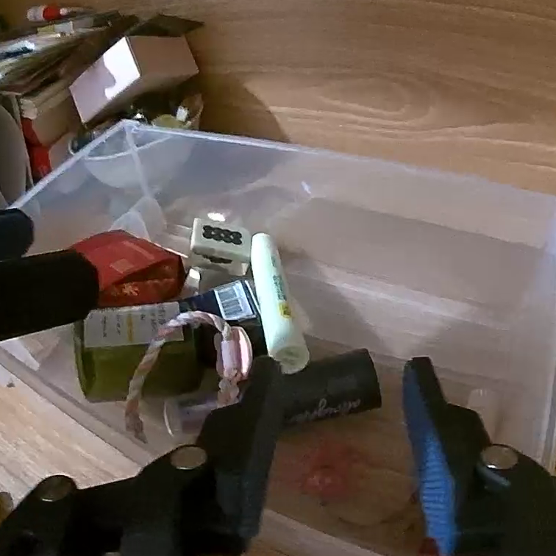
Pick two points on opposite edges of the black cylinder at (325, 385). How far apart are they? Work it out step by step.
Actual size ≈ 2.4 cm
Edges: (320, 359), (333, 417)
Apparent size = √((333 - 320)² + (417 - 359)²) = 59 px
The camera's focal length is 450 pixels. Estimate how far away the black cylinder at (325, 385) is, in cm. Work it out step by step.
Depth = focal length · actual size / apparent size = 450 · 2.4 / 59 = 18.3 cm
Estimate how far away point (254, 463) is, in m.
0.077
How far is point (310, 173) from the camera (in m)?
0.221
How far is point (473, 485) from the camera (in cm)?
7.1
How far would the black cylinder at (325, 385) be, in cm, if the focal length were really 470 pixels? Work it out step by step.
Depth = focal length · actual size / apparent size = 470 · 2.4 / 59 = 19.1 cm
